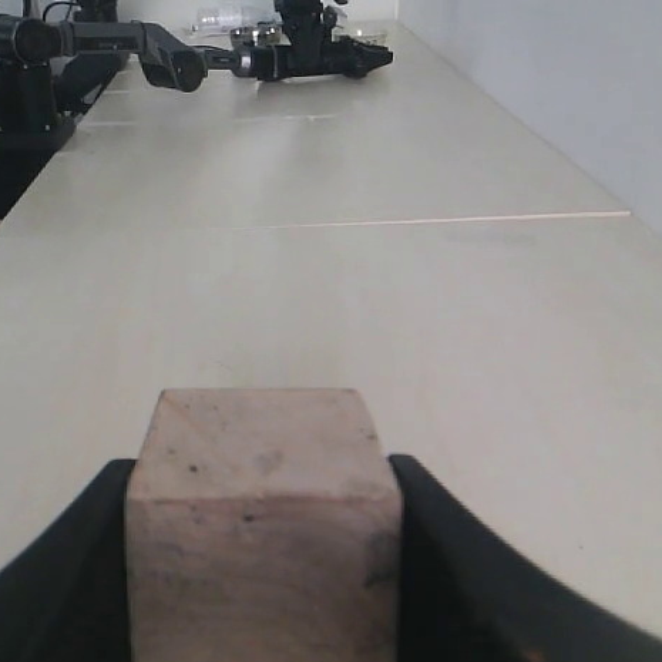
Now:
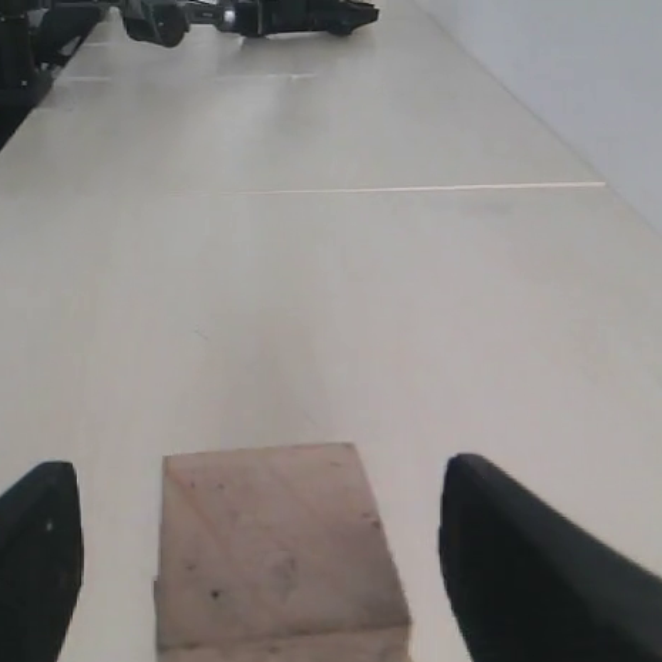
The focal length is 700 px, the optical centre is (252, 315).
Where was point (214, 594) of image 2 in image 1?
moved
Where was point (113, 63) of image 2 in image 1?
[133, 108]
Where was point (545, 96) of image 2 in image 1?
[562, 129]
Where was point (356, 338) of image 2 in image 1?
[378, 368]
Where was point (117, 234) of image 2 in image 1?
[137, 269]
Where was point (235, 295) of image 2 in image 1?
[255, 327]
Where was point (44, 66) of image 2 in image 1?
[67, 113]
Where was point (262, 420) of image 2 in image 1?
hidden
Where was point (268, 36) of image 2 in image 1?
[284, 80]
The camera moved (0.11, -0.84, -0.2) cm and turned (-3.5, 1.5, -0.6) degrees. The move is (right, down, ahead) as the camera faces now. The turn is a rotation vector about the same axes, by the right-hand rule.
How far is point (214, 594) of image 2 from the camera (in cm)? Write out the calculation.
In image 1: it moved, so can't triangulate
Estimated depth ≈ 11.1 cm
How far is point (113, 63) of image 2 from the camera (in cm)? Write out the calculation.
In image 1: (133, 108)
Lens distortion: small
With the camera's turn undone = (133, 108) rotated by (3.5, -1.5, 0.6) degrees = (114, 58)
Shift in y = 58 − 63 = -5 px, too small to triangulate
Estimated depth ≈ 117.3 cm
